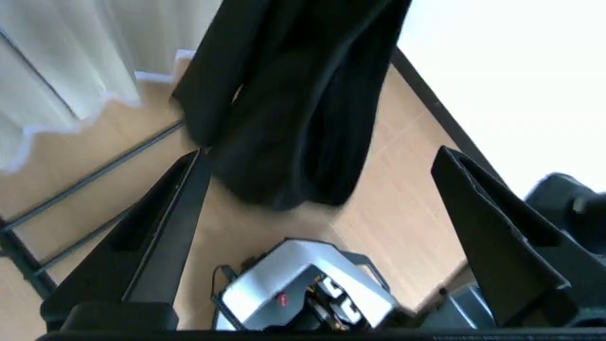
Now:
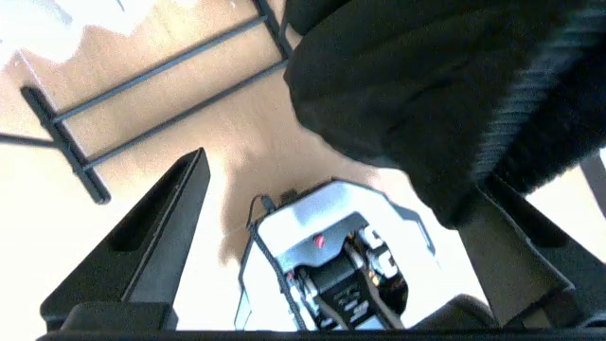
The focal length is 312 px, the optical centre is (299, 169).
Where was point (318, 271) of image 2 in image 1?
[285, 328]
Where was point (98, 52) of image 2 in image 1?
[51, 158]
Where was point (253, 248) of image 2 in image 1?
[220, 319]
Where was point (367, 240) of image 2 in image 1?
[329, 291]
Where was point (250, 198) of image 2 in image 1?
[211, 272]
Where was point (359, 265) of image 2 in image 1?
[323, 317]
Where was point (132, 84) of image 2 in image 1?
[86, 183]
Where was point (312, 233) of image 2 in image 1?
[274, 293]
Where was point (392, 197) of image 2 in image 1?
[341, 247]
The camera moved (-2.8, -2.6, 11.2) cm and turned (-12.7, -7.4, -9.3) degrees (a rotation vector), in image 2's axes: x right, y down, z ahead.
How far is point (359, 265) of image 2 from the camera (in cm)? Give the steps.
Same point in image 1: (323, 317)
Lens distortion: small
With the camera's turn undone = (323, 317) rotated by (12.7, 7.4, 9.3) degrees = (343, 246)
Shift in y = 246 - 265 = -19 px
Pixels from centre = 246 - 169 = 77 px
Depth = (focal length * move down - pixels from centre * move ahead) / shift = (312 * (-2.6) - 77 * 11.2) / (-19) = (-811.2 - 862.4) / (-19) = -1673.6 / (-19) = 88.1 cm
